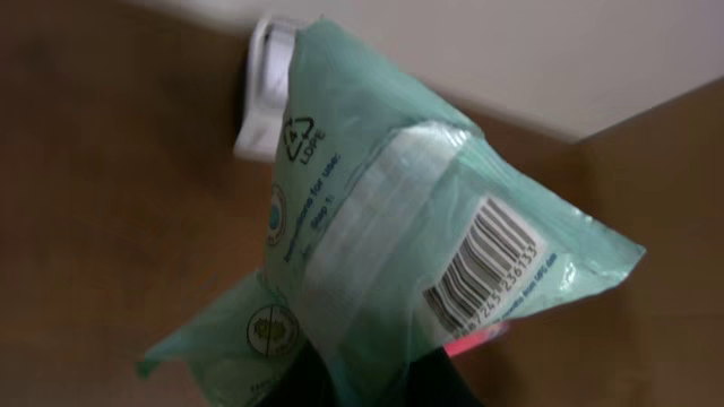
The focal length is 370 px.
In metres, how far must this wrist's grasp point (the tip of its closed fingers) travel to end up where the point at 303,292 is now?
0.020

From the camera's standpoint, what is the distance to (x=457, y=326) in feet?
0.268

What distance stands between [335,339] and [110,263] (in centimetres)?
30.3

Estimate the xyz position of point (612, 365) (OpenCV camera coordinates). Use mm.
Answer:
(459, 299, 673)

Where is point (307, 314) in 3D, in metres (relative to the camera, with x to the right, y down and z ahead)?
(-0.014, 0.027, 0.088)

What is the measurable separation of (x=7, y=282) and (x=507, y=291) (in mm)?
352

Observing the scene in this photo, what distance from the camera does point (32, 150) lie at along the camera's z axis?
297 mm

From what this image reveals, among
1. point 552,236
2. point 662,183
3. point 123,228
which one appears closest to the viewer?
point 552,236

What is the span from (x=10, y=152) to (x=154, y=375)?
0.700 ft

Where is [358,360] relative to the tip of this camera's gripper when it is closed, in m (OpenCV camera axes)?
(-0.001, 0.001, -0.013)

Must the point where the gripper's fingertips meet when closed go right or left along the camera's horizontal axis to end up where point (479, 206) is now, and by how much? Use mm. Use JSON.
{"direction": "right", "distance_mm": 26}

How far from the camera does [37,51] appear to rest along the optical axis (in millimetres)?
319

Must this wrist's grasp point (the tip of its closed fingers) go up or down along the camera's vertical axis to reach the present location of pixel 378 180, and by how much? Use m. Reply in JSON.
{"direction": "up", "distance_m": 0.039}

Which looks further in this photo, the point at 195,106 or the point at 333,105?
the point at 195,106

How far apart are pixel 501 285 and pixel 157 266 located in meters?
0.326

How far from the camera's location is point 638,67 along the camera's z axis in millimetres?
600

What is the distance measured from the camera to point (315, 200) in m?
0.087

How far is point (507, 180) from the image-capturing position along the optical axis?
86 mm

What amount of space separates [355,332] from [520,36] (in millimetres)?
543

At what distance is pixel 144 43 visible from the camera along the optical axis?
0.370m

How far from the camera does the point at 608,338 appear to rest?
0.692 metres

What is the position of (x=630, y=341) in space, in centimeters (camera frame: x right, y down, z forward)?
(53.6, 27.7, 73.3)

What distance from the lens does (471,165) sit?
0.275ft

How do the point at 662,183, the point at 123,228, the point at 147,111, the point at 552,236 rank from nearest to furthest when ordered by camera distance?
the point at 552,236, the point at 123,228, the point at 147,111, the point at 662,183

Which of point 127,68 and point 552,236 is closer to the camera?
point 552,236

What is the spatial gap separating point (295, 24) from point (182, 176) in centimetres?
22.9
